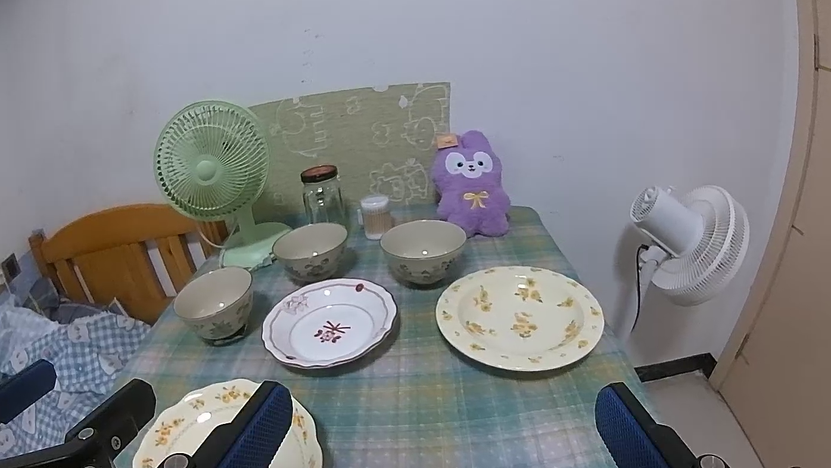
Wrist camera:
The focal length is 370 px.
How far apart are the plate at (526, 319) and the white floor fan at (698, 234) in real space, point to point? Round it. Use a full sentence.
The distance of the plate at (526, 319) from the white floor fan at (698, 234) is about 49 cm.
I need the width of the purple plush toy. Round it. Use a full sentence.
The true width of the purple plush toy is 12 cm.
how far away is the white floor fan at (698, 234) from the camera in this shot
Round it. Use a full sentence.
The camera sees the white floor fan at (698, 234) at a depth of 63 cm.
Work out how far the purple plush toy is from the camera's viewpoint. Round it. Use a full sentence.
Seen from the camera, the purple plush toy lies at a depth of 65 cm.
